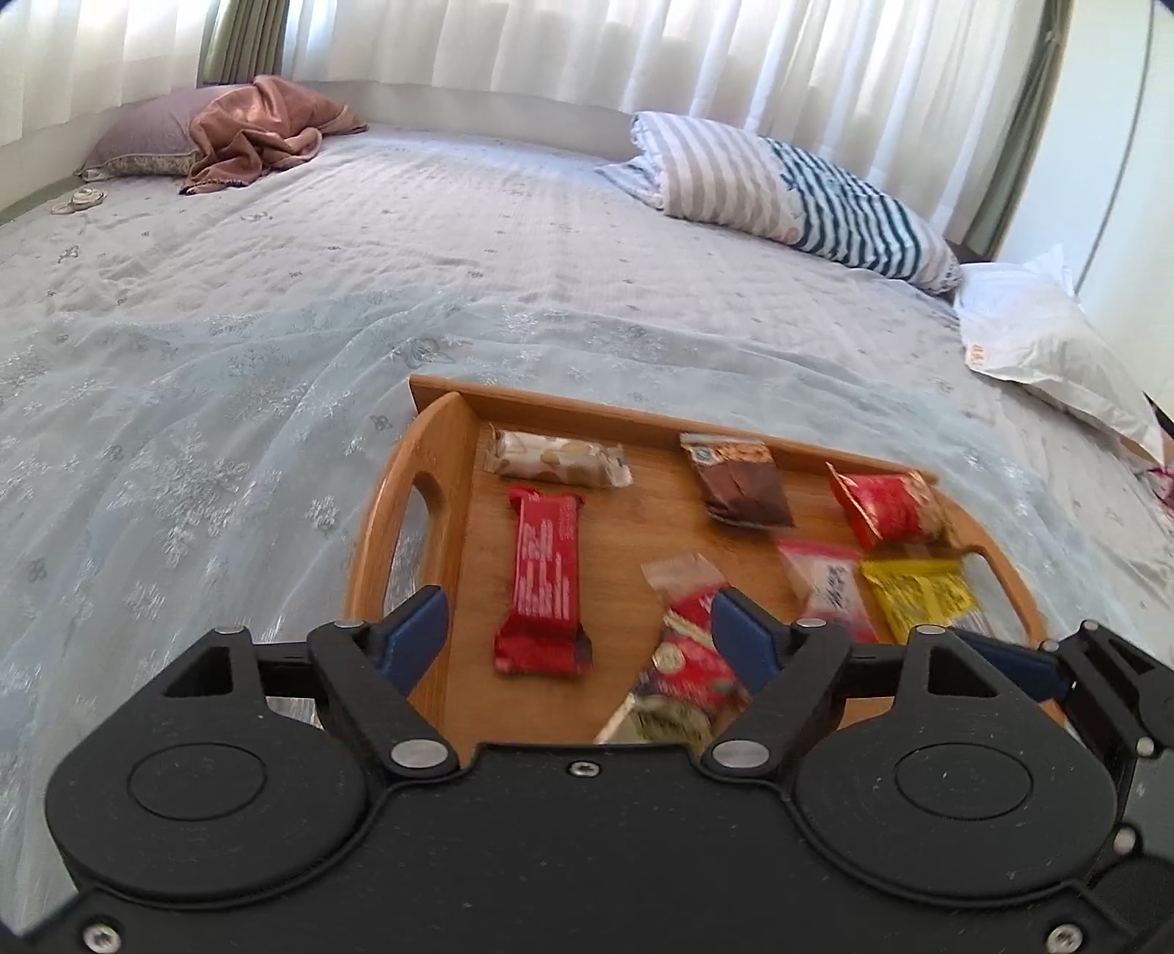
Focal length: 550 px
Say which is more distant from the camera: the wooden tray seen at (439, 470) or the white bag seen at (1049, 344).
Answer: white bag
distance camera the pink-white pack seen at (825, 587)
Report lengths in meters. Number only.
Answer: 0.232
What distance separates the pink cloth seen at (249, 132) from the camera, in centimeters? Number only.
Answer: 65.8
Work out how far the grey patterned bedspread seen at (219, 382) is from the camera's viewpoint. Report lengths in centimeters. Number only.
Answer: 25.9
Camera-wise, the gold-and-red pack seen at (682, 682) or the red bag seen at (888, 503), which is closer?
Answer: gold-and-red pack
